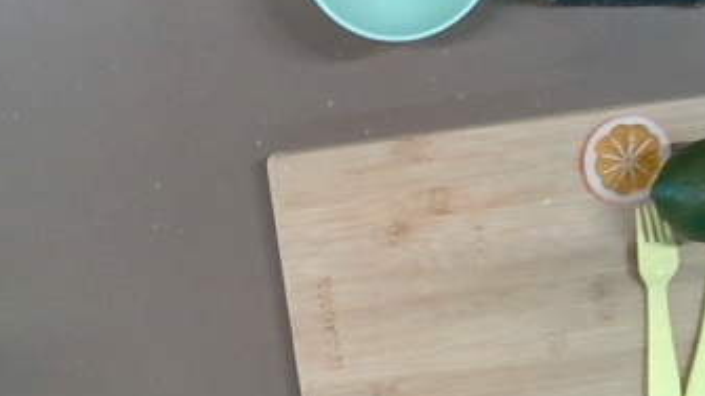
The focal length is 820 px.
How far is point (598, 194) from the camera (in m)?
0.536
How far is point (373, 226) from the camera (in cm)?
54.9
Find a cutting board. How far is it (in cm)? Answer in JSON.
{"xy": [466, 300], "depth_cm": 55.7}
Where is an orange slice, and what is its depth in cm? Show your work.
Pixel: (626, 154)
Endpoints: (602, 196), (643, 118)
Apparent size = sqrt((643 - 602)^2 + (196 - 118)^2) = 88 px
Actual size ≈ 5.7 cm
Depth = focal length * actual size / apparent size = 820 * 5.7 / 88 = 53.1 cm
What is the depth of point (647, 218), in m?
0.536
